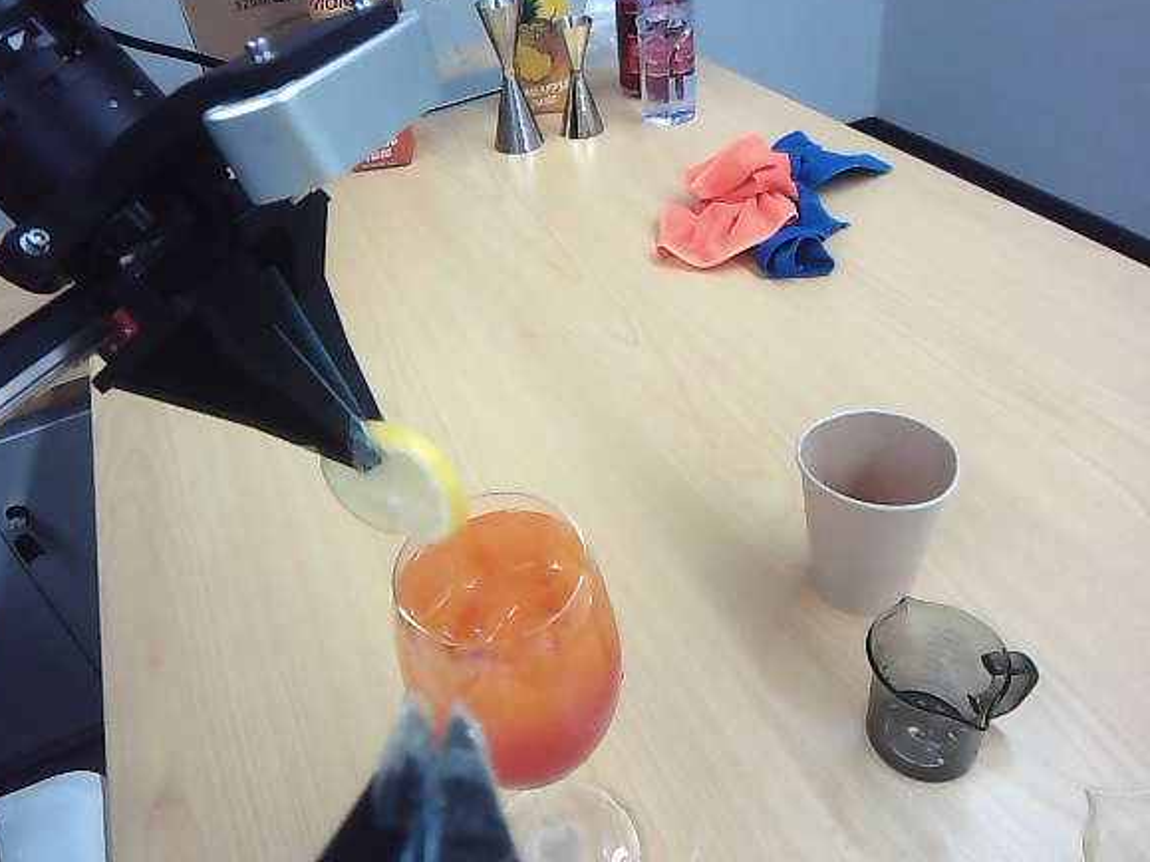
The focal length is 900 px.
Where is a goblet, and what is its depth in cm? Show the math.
Pixel: (509, 650)
Edges: (417, 691), (621, 672)
Span in the image = sqrt((621 - 417)^2 + (691 - 672)^2) = 205 px
Real span ≈ 6.8 cm
Distance = focal length * real span / span in the image = 900 * 6.8 / 205 = 29.9 cm
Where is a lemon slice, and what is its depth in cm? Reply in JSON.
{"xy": [400, 485], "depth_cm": 29.6}
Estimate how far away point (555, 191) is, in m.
0.953
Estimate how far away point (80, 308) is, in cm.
24.3
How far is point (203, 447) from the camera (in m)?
0.690
